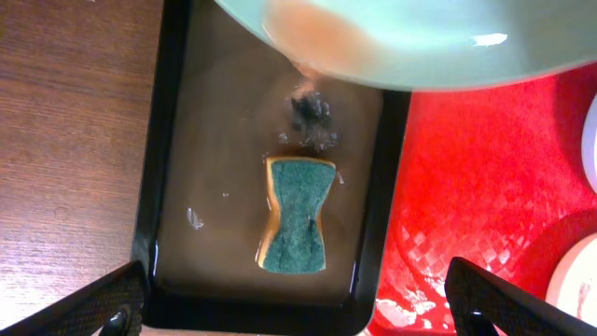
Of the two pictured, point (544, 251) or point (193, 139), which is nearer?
point (193, 139)

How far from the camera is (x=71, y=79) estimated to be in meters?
0.226

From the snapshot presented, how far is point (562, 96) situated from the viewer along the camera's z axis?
0.301 metres

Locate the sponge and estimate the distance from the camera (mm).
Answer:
(298,227), 246 mm

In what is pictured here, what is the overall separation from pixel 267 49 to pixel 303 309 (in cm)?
22.5

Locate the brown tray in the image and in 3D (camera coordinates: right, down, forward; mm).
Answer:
(168, 187), at (-107, 15, 242)

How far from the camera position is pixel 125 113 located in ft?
0.769

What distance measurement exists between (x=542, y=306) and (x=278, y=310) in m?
0.230

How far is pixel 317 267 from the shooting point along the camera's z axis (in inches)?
10.05

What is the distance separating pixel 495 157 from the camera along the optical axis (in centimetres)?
29.3

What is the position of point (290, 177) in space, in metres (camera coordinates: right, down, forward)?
(-0.008, 0.007, 0.235)

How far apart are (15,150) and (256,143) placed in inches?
7.05

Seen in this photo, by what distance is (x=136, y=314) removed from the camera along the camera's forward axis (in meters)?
0.089

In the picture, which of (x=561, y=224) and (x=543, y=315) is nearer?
(x=543, y=315)

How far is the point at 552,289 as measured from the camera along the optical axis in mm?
312

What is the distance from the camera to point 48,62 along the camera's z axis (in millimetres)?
223

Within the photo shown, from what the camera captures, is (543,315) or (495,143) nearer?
(543,315)

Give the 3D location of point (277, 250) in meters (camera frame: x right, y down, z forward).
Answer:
(-0.019, 0.066, 0.245)

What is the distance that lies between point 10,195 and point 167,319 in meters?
0.151
